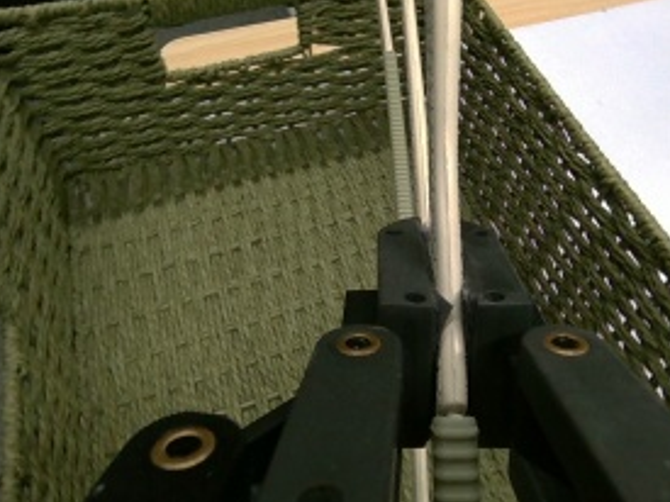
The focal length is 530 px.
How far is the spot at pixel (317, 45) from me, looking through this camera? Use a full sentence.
The camera sees the spot at pixel (317, 45) at a depth of 35.2 cm.
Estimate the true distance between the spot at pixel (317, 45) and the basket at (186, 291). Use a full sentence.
Measured point to point, the spot at pixel (317, 45) and the basket at (186, 291) are 17.8 cm apart.
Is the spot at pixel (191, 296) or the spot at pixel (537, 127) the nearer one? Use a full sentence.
The nearer to the camera, of the spot at pixel (191, 296) and the spot at pixel (537, 127), is the spot at pixel (537, 127).
